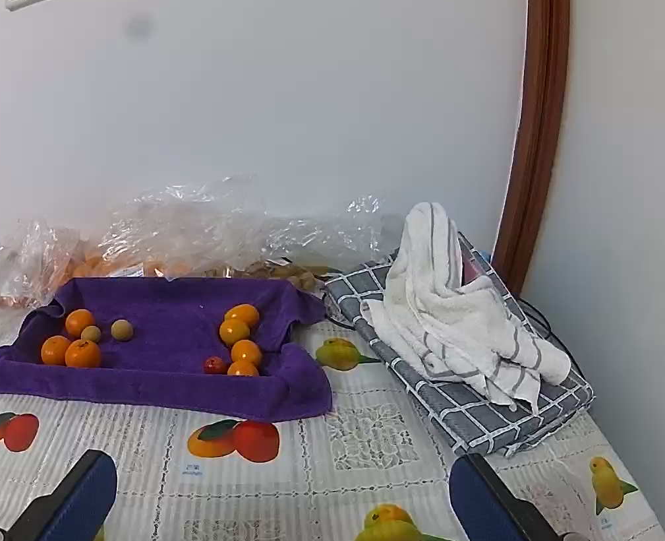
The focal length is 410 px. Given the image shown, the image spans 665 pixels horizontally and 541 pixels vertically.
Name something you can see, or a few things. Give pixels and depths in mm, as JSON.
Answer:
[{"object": "purple towel-lined tray", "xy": [142, 386], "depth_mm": 352}, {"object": "checked cloth", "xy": [470, 417], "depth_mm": 350}, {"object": "little red fruit", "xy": [215, 363], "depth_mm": 400}]

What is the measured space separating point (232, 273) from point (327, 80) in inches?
12.82

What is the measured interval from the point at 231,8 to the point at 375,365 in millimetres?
547

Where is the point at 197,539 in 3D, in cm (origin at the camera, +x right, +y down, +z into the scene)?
(-9.6, 19.4, 23.7)

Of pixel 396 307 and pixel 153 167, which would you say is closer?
pixel 396 307

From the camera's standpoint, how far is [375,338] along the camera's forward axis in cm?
45.8

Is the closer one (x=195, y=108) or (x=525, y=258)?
(x=195, y=108)

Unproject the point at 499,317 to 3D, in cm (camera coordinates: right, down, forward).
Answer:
(18.4, 4.6, 41.9)

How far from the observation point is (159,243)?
57.3 centimetres

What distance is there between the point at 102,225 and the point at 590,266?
76.5 cm

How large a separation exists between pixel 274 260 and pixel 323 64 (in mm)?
311

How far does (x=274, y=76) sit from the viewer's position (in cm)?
56.0

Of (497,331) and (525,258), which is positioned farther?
(525,258)

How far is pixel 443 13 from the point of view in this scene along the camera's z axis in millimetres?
553

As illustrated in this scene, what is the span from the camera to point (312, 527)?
262 millimetres

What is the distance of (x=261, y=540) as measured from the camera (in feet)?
0.80

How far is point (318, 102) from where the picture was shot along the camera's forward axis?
1.921ft

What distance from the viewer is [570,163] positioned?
0.57 meters
